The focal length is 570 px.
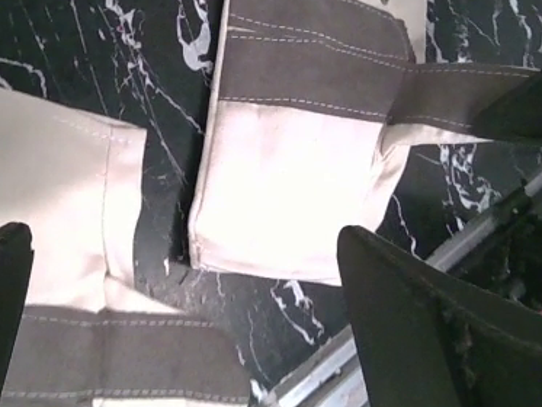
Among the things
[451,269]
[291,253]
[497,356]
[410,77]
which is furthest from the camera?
[451,269]

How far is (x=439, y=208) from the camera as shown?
39.9cm

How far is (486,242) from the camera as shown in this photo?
426 mm

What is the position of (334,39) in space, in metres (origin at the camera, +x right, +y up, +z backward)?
(0.034, 0.090, -0.315)

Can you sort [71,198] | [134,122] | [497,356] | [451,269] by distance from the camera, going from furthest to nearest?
[451,269] > [134,122] > [71,198] > [497,356]

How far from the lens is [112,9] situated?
0.840 feet

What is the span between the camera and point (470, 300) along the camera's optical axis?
0.100 metres

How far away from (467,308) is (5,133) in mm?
187

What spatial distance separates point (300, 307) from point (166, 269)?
0.286 feet

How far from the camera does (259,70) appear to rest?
293mm

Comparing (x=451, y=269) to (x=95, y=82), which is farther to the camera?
(x=451, y=269)

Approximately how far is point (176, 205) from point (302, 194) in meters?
0.068

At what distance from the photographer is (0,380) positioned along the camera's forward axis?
0.401 ft

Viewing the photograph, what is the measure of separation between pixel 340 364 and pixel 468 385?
26.7cm

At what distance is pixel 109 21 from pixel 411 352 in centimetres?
21.0

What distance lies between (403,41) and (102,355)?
24.3 centimetres

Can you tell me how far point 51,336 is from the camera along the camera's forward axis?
0.752ft

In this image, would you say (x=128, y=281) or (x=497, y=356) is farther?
(x=128, y=281)

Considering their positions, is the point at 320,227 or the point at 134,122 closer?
the point at 134,122

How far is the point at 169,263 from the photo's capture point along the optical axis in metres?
0.275

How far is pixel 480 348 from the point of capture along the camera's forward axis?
0.083 m

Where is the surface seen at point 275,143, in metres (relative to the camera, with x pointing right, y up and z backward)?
(0.002, 0.031, -0.293)

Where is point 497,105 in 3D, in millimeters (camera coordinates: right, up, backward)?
(112, 49, -299)
